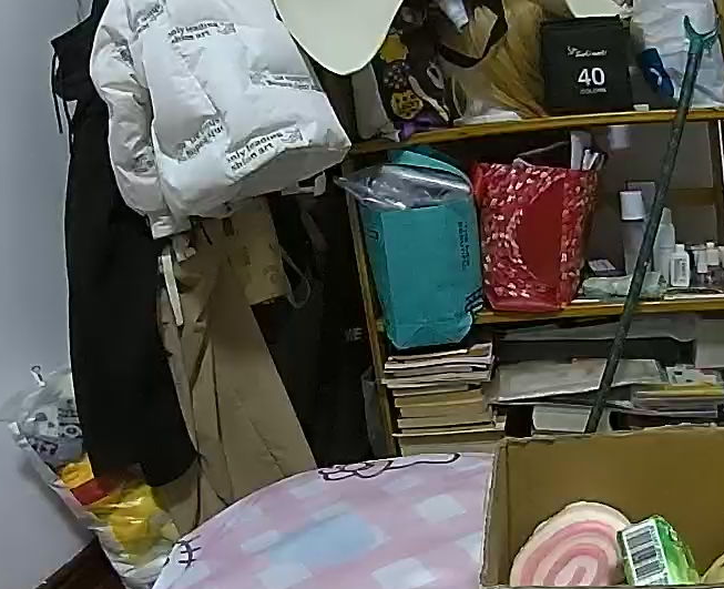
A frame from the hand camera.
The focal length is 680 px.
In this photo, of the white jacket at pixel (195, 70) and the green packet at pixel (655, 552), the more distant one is the white jacket.
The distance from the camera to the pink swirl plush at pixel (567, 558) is 13.3 inches.
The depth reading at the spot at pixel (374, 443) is 50.4 inches.
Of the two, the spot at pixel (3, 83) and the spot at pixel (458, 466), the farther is the spot at pixel (3, 83).
